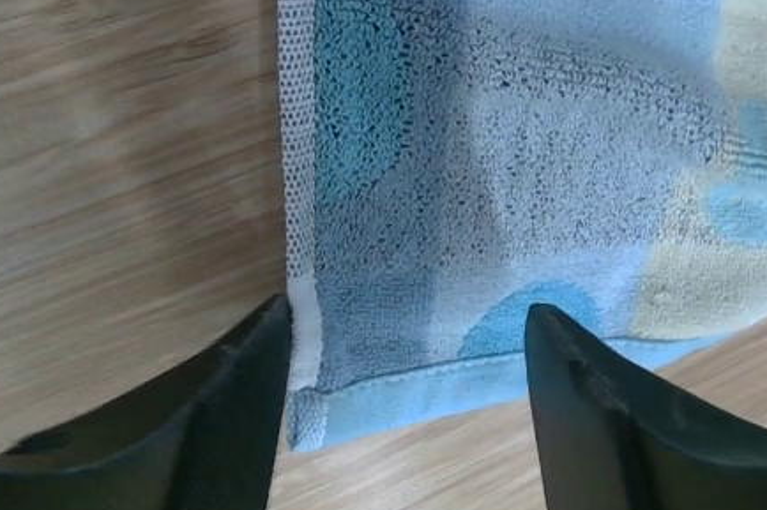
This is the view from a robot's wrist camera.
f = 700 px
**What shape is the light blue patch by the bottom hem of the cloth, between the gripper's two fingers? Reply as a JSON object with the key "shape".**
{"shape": "rounded, like part of a circle"}

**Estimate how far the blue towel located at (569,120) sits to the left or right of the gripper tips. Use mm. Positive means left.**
-34

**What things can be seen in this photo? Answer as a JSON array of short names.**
["towel", "wooden surface", "gripper fingers"]

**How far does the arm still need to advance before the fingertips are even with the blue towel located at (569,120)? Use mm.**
32

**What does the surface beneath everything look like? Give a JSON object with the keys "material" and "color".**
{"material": "wood or wood-look", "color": "brown"}

